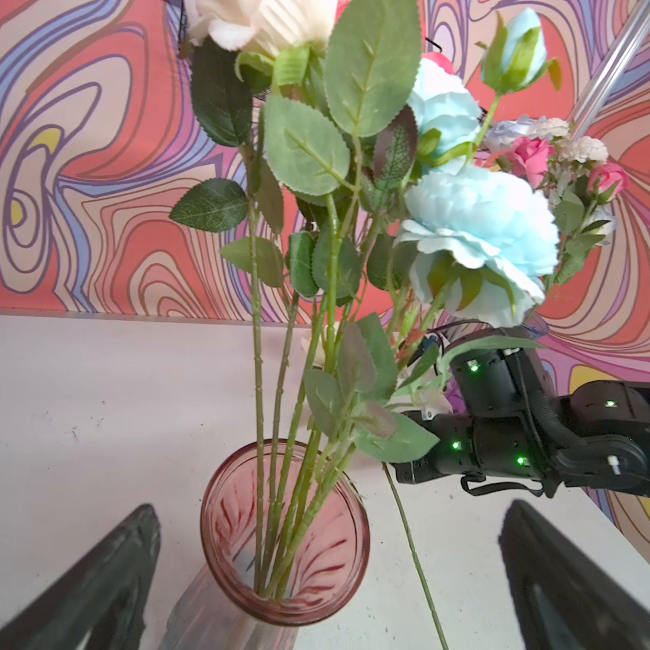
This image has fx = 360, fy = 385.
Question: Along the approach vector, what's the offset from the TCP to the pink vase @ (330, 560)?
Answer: Around 2.9 inches.

